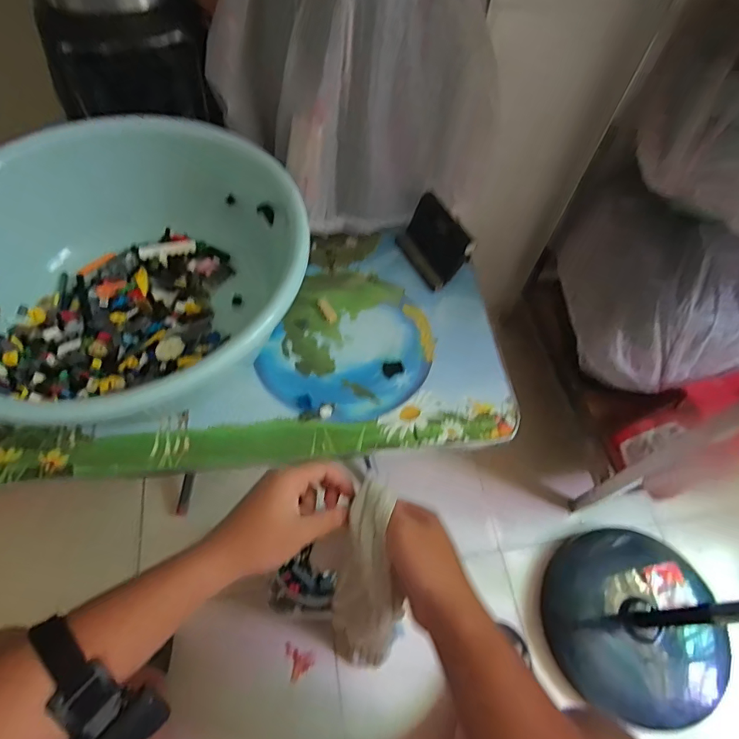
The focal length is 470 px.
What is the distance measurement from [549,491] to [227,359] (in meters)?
0.815

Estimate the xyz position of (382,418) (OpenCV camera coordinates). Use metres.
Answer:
(0.013, 0.052, 0.498)

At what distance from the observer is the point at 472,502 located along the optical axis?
3.221 ft

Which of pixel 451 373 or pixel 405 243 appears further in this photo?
pixel 405 243

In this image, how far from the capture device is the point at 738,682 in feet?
3.441

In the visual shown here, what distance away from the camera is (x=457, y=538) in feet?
3.150

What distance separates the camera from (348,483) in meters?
0.437

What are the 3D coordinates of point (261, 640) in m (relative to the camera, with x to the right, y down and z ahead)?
(-0.188, 0.474, 0.820)

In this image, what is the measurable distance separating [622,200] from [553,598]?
73.3 cm

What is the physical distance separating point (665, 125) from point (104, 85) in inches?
29.95

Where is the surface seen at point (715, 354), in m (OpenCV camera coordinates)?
(0.552, -0.024, 0.747)

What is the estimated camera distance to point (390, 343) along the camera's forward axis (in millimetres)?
549

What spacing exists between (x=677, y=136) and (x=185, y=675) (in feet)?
3.737

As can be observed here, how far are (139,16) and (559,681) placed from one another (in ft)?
3.739

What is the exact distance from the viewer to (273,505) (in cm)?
41.1

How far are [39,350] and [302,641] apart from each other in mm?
638

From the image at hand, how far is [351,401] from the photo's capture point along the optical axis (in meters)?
0.503

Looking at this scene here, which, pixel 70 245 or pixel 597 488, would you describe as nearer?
pixel 70 245

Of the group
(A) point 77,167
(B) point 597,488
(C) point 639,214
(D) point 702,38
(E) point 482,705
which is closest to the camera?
(E) point 482,705

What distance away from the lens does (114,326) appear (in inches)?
20.70

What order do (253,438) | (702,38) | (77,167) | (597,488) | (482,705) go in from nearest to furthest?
(482,705)
(253,438)
(77,167)
(702,38)
(597,488)

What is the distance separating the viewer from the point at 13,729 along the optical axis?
0.945 feet

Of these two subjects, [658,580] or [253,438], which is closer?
[253,438]
